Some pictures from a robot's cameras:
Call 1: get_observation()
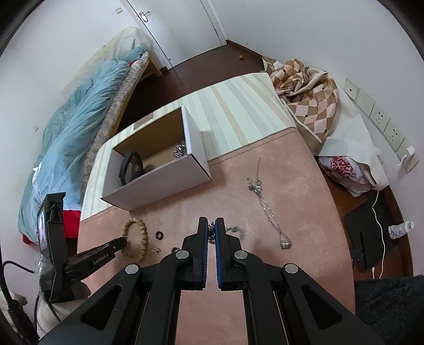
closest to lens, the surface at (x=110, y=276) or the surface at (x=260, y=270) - the surface at (x=260, y=270)
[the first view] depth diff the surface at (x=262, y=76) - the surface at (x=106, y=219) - 5.0 cm
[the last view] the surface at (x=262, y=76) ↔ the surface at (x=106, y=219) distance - 52.7 cm
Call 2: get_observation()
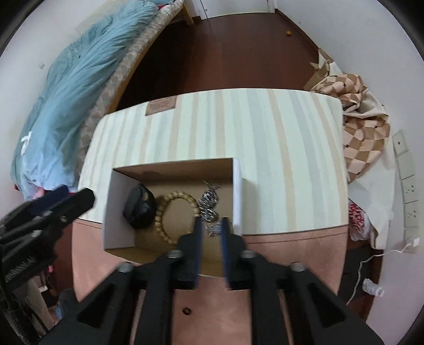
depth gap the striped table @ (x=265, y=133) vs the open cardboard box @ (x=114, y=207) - 3.1 cm
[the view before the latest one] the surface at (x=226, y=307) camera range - 15.8 cm
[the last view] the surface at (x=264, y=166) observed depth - 22.3 cm
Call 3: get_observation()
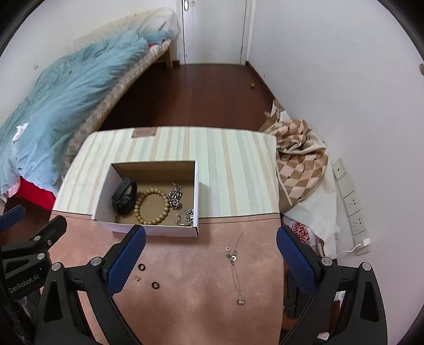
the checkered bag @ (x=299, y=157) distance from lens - 68.8 cm
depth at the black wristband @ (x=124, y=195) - 27.2 cm
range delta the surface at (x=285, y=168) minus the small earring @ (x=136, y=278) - 45.1 cm
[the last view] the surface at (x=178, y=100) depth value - 131.0 cm
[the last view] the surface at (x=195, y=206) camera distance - 23.7 cm
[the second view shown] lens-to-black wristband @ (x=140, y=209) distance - 21.0 cm
